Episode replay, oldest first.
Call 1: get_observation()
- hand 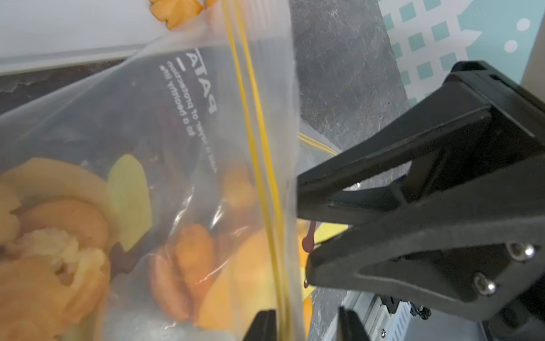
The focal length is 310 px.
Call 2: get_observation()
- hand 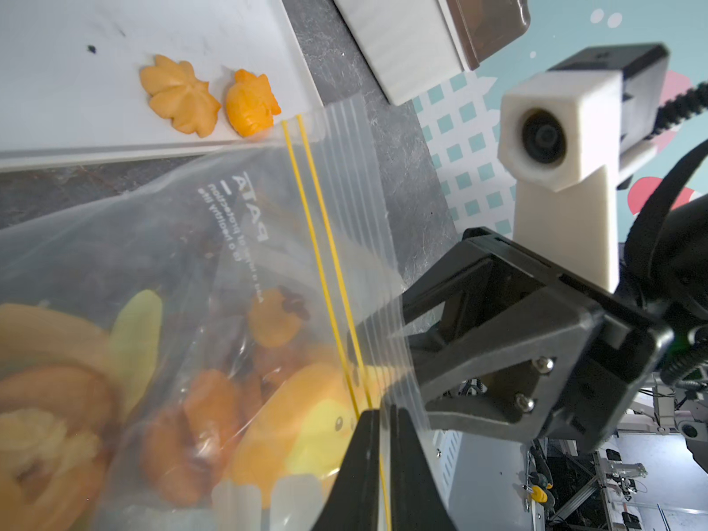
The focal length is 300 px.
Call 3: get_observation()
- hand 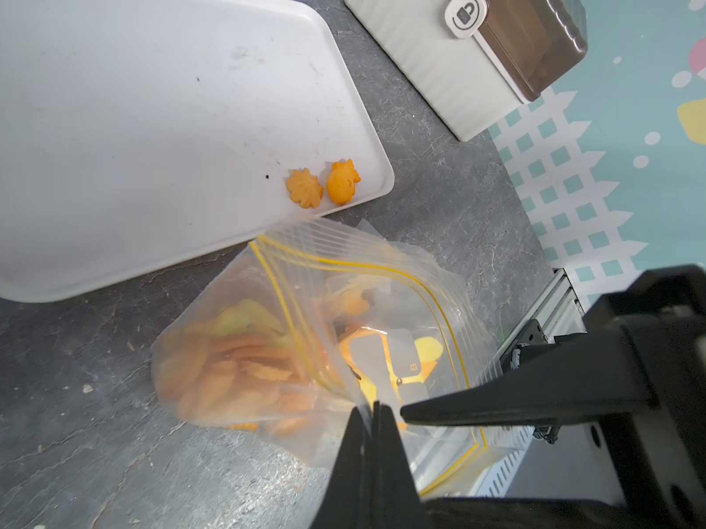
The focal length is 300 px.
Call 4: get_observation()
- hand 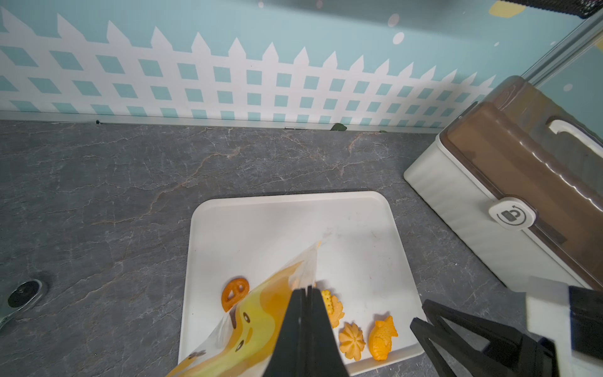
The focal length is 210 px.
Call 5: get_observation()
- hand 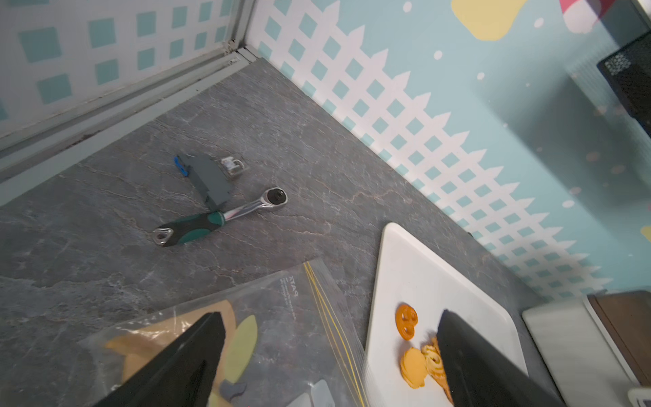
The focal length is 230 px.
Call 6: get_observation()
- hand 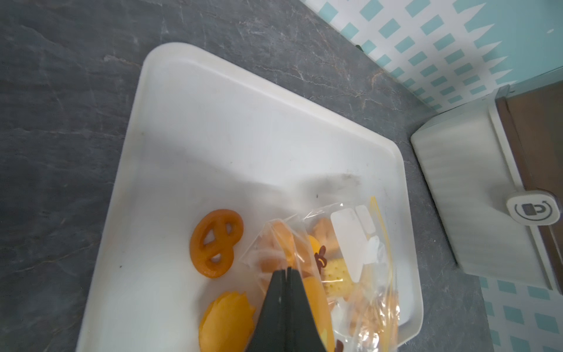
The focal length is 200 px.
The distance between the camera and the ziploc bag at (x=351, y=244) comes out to one hundred ninety-four millimetres.
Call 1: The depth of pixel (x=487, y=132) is one hundred eight millimetres.
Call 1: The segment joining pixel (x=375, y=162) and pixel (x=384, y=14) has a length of six hundred thirty-seven millimetres.
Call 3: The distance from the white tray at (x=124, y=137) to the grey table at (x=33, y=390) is one hundred eighty millimetres.
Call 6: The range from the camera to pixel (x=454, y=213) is three hundred ninety-two millimetres.
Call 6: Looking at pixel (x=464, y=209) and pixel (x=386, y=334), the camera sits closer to pixel (x=386, y=334).
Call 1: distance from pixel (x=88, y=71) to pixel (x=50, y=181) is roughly sixty-six millimetres
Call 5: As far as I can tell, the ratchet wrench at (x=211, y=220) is two hundred thirty-nine millimetres from the camera.
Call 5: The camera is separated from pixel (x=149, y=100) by three hundred millimetres.
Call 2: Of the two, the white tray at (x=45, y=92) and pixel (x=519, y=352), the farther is the white tray at (x=45, y=92).
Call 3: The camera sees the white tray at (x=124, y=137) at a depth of two hundred fifty-one millimetres.
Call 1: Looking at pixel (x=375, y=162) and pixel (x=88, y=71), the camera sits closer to pixel (x=375, y=162).
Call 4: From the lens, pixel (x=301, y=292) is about ninety millimetres away.
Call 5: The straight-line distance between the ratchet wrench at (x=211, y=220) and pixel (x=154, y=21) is two hundred seventy-three millimetres.
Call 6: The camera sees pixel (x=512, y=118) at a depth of two hundred ninety-seven millimetres.
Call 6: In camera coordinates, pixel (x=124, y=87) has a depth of one hundred forty-three millimetres.
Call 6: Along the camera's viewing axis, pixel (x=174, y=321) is one hundred thirty millimetres out.
